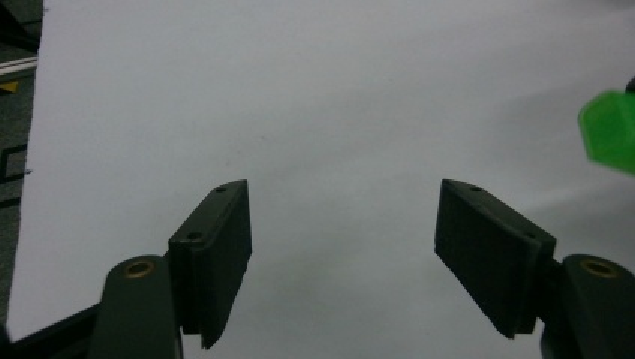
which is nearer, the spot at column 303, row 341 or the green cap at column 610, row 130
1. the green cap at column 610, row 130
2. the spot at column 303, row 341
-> 1.
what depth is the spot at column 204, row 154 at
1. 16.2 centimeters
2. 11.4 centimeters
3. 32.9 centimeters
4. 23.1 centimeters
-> 1.
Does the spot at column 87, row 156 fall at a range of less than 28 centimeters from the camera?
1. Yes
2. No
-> 1.
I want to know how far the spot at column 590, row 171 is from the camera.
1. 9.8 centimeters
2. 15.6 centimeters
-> 2.
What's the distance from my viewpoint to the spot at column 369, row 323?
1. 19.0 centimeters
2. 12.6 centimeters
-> 2.
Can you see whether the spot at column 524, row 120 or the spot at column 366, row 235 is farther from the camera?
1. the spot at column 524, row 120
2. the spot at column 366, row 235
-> 1.
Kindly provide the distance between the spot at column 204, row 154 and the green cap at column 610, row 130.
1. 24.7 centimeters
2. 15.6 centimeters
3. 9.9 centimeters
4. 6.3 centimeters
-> 2.
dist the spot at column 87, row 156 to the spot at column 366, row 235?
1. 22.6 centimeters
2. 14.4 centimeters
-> 2.
